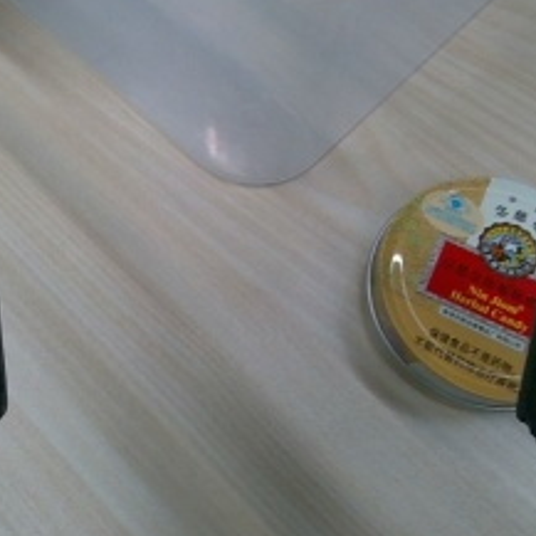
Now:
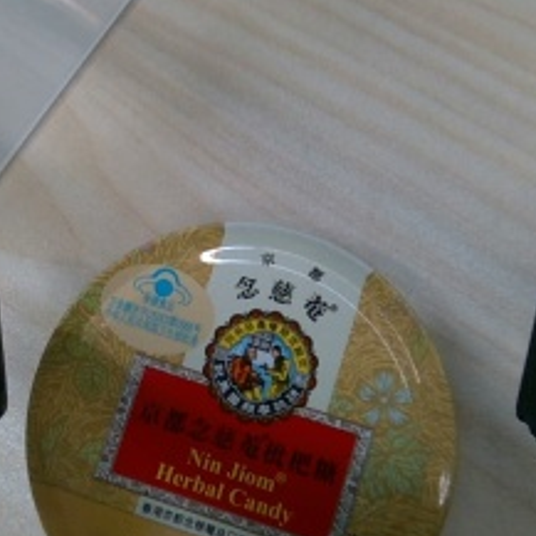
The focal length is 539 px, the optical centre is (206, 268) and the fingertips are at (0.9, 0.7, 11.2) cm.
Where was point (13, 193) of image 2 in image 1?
[332, 164]
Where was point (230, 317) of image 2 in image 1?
[492, 223]
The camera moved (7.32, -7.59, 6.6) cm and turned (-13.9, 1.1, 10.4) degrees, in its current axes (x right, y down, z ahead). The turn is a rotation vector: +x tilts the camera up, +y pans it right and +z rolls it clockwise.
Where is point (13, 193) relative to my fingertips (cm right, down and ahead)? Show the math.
In image 1: (332, 164)
Lens distortion: small
Without the rotation = (332, 164) rotated by (13.9, -1.1, -10.4) degrees = (297, -3)
Disparity in x = 297 - 13 = 284 px
Pixels from centre = 297 - 206 = 91 px
Depth = (focal length · move right - pixels from centre · move ahead) / disparity = (539 · 7.32 - 91 · 6.6) / 284 = (3945.48 - 600.6) / 284 = 3344.88 / 284 = 11.8 cm
Right of the camera = (x - centre x) · depth / focal length = (13 - 206) · 11.8 / 539 = -4.2 cm
Down from the camera = (y - centre y) · depth / focal length = (193 - 268) · 11.8 / 539 = -1.6 cm
From the fingertips = (right, down, depth) - fingertips = (-4.2, -1.6, 11.8) - (0.9, 0.7, 11.2) = (-5.1, -2.3, 0.6) cm
Between the fingers? no
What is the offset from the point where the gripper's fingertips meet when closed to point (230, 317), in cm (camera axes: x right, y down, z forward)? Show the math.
In image 1: (492, 223)
Lens distortion: small
Without the rotation = (492, 223) rotated by (13.9, -1.1, -10.4) degrees = (471, 33)
Disparity in y = 33 - 317 = -284 px
Pixels from centre = 33 - 268 = -235 px
Depth = (focal length · move down - pixels from centre · move ahead) / disparity = (539 · (-7.59) - (-235) · 6.6) / (-284) = (-4091.01 - (-1551)) / (-284) = -2540.01 / (-284) = 8.9 cm
Right of the camera = (x - centre x) · depth / focal length = (230 - 206) · 8.9 / 539 = 0.4 cm
Down from the camera = (y - centre y) · depth / focal length = (317 - 268) · 8.9 / 539 = 0.8 cm
From the fingertips = (right, down, depth) - fingertips = (0.4, 0.8, 8.9) - (0.9, 0.7, 11.2) = (-0.5, 0.1, -2.3) cm
Between the fingers? yes
